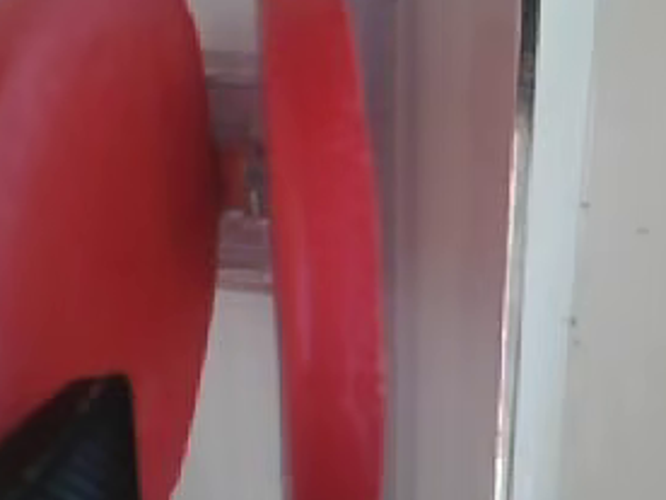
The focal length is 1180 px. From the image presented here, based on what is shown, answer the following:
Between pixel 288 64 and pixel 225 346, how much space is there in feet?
0.321

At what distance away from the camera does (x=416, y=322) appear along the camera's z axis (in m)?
0.194

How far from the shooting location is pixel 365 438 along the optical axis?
103 mm

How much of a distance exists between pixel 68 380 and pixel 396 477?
9.4 cm

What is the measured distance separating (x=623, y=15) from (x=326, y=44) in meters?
0.070

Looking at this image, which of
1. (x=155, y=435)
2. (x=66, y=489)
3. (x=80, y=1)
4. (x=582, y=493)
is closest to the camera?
(x=66, y=489)

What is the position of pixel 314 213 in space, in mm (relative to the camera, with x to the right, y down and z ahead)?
(-2, -3, 104)

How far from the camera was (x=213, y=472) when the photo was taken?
0.708ft

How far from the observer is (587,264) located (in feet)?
0.605

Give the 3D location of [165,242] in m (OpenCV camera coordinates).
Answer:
(-0.022, -0.001, 0.156)

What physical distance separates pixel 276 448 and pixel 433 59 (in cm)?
7.7

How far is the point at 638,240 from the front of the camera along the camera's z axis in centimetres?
18.2

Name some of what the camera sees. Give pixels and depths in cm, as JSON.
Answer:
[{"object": "outer slice", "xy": [42, 259], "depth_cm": 11.6}, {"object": "inner slice", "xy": [322, 332], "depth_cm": 10.3}]

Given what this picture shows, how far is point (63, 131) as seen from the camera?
0.118 metres

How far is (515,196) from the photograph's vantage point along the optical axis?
0.180 m

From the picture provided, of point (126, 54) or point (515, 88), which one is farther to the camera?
point (515, 88)

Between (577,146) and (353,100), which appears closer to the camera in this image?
(353,100)

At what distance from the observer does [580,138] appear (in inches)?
6.90
